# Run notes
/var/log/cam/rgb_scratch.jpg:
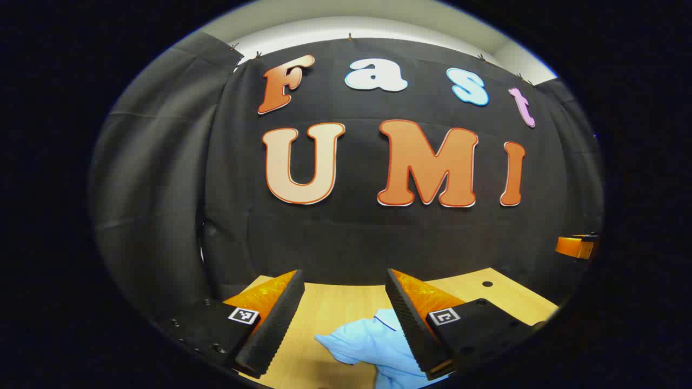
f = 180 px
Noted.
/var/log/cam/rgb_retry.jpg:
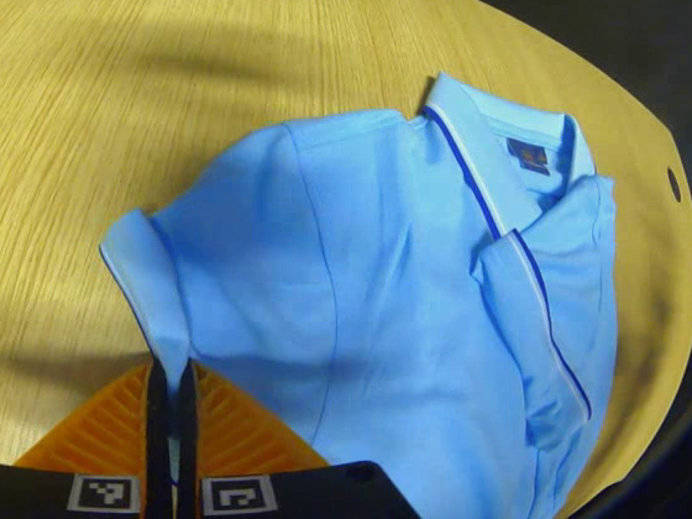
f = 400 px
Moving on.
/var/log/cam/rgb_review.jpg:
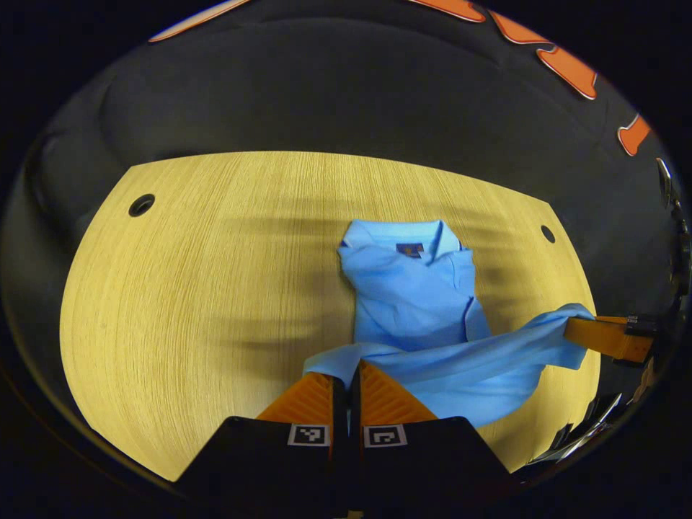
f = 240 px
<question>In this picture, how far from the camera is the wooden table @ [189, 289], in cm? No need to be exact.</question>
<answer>The wooden table @ [189, 289] is at a depth of 22cm.</answer>
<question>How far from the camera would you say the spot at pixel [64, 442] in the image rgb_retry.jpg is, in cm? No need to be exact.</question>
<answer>The depth of the spot at pixel [64, 442] in the image rgb_retry.jpg is 7cm.</answer>
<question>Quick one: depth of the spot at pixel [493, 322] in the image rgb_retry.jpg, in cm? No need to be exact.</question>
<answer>The distance between the lens and the spot at pixel [493, 322] in the image rgb_retry.jpg is 21cm.</answer>
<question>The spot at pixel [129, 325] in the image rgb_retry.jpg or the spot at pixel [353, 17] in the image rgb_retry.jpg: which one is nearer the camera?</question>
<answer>Looking at the spot at pixel [129, 325] in the image rgb_retry.jpg and the spot at pixel [353, 17] in the image rgb_retry.jpg, the camera sits closer to the spot at pixel [129, 325] in the image rgb_retry.jpg.</answer>
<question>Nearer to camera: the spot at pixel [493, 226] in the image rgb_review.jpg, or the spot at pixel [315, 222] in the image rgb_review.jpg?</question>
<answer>The spot at pixel [493, 226] in the image rgb_review.jpg and the spot at pixel [315, 222] in the image rgb_review.jpg differ in depth, and the closer of them is the spot at pixel [315, 222] in the image rgb_review.jpg.</answer>
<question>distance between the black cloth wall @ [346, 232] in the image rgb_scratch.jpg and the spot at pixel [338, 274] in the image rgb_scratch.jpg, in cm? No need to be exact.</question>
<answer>The black cloth wall @ [346, 232] in the image rgb_scratch.jpg and the spot at pixel [338, 274] in the image rgb_scratch.jpg sit about 20cm from each other.</answer>
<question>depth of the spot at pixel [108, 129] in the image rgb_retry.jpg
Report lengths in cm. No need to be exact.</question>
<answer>The camera depth at the spot at pixel [108, 129] in the image rgb_retry.jpg is 15cm.</answer>
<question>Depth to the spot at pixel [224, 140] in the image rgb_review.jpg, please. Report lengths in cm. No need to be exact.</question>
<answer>The spot at pixel [224, 140] in the image rgb_review.jpg lies at roughly 34cm from the camera.</answer>
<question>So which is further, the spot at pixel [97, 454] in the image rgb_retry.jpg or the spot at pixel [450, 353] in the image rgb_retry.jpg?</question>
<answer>Out of the spot at pixel [97, 454] in the image rgb_retry.jpg and the spot at pixel [450, 353] in the image rgb_retry.jpg, the one further from the camera is the spot at pixel [450, 353] in the image rgb_retry.jpg.</answer>
